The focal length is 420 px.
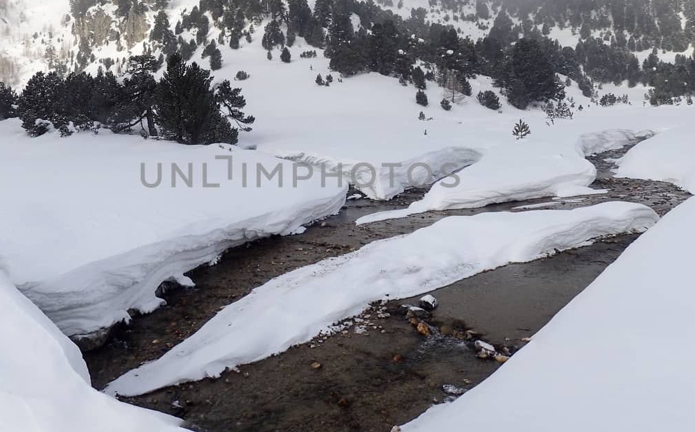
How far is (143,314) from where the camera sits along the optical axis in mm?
9269

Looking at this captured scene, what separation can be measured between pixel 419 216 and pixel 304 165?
807 cm

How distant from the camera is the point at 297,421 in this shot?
6.37 m

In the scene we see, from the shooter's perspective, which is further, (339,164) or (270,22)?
(270,22)

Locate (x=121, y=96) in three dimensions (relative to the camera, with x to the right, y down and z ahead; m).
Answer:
(-14.35, -7.50, 24.77)

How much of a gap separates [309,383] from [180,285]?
16.4ft

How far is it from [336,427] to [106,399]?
11.0 ft

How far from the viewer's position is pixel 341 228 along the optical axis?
1496 centimetres

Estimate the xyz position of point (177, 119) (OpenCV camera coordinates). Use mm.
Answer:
(-9738, -5540, 22931)

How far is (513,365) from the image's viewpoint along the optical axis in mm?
5949

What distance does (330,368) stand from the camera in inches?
297

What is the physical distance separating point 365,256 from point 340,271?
1.08 meters

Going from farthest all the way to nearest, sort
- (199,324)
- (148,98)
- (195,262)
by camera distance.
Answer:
(148,98), (195,262), (199,324)

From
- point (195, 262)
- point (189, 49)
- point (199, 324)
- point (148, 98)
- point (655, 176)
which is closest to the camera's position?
point (199, 324)

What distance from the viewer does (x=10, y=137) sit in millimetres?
24208

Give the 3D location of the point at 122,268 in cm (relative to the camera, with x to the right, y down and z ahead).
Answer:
(-494, 114, 893)

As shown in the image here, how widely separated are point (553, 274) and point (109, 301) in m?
10.3

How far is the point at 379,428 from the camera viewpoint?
6.31 meters

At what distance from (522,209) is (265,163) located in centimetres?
1101

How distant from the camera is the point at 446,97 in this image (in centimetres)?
5269

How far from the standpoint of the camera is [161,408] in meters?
6.60

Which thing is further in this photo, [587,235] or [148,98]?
[148,98]

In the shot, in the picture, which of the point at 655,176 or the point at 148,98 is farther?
the point at 148,98
